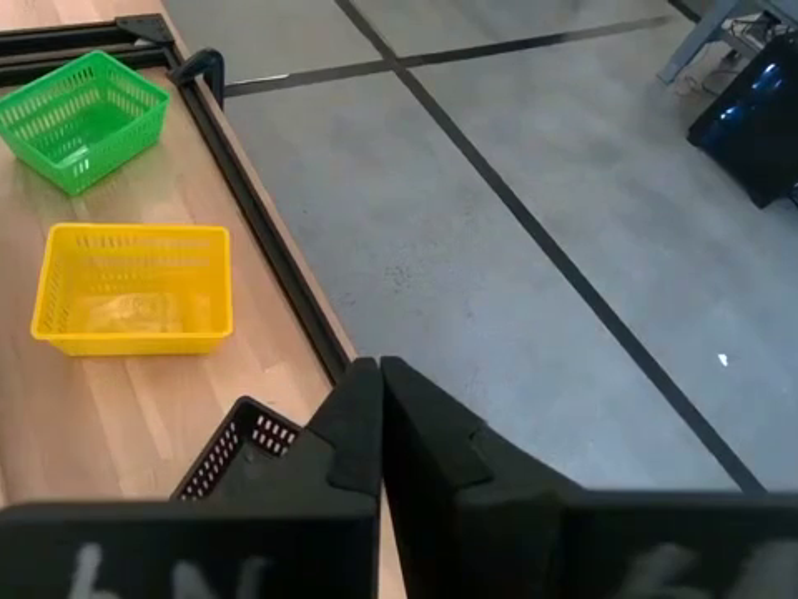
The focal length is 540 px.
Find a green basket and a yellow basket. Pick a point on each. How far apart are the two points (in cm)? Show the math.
Green basket: at (75, 122), depth: about 59.6 cm
Yellow basket: at (135, 277), depth: about 50.3 cm
Offset across the image: about 20.5 cm
Depth offset = 59.6 - 50.3 = 9.3 cm
Distance = sqrt(offset across the image^2 + depth offset^2) = sqrt(20.5^2 + 9.3^2) = 22.5 cm
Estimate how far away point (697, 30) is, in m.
2.333
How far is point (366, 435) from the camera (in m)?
0.071
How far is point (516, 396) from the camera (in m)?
1.437
